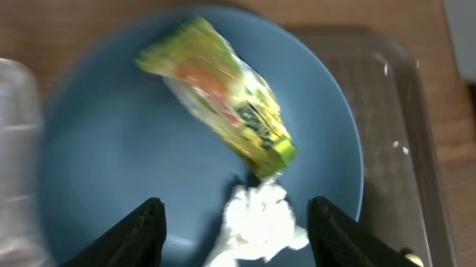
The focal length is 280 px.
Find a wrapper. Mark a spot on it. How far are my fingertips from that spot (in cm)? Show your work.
Where the fingertips would meet: pixel (231, 212), depth ≈ 9.5 cm
Wrapper: pixel (225, 94), depth ≈ 20.8 cm
Ahead = object depth − fingertip depth = 20.8 − 9.5 = 11.3 cm
Right of the fingertips ≈ -0.5 cm
Down from the fingertips ≈ -4.8 cm
Distance = √(ahead² + right² + down²) = √(11.3² + (-0.5)² + (-4.8)²) = 12.3 cm
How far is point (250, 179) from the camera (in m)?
0.217
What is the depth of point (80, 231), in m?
0.165
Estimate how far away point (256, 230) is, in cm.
18.4
